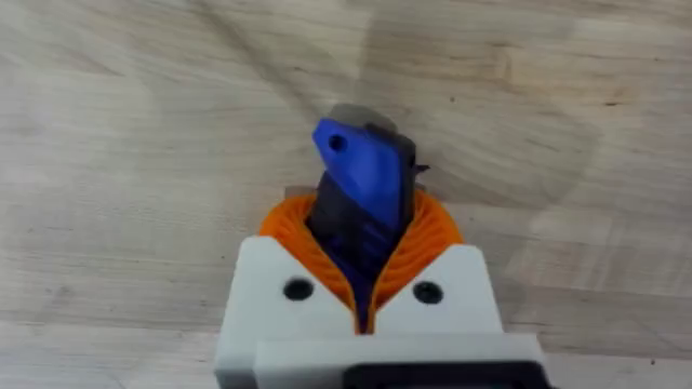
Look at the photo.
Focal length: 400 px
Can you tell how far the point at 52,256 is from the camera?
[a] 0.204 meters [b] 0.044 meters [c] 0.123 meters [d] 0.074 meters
a
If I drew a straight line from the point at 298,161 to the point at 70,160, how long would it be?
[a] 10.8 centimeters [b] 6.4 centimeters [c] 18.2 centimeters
a
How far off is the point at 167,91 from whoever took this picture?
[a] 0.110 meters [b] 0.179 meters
b
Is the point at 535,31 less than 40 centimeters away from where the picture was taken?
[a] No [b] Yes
b
